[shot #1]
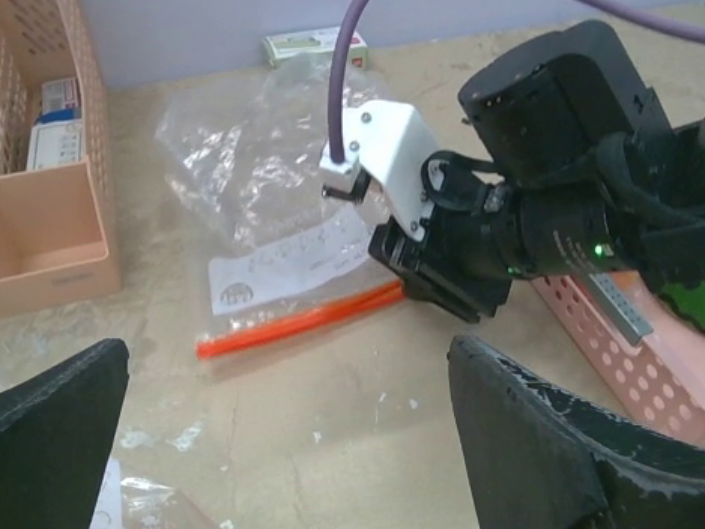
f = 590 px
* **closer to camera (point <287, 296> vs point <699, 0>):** Point <287, 296>
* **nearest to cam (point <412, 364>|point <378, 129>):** Point <378, 129>
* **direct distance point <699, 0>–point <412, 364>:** 762 millimeters
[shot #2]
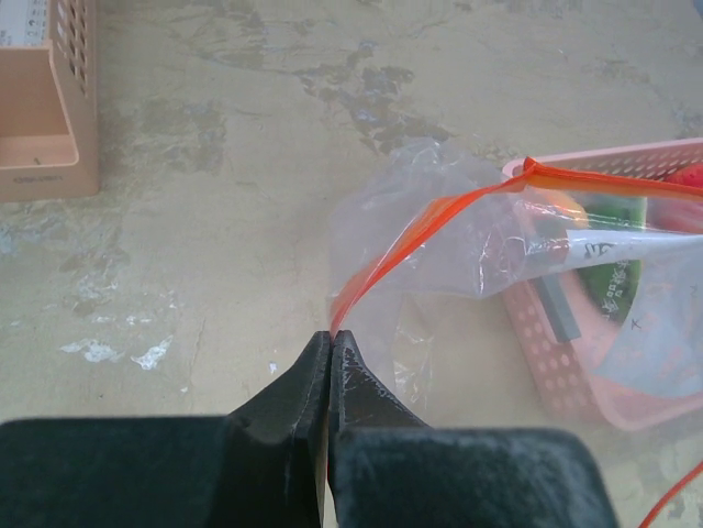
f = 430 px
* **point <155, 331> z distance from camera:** 316 millimeters
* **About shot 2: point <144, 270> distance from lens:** 332 millimeters
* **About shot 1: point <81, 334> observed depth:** 440 millimeters
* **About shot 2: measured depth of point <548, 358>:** 328 millimeters
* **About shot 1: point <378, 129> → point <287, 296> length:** 188 millimeters
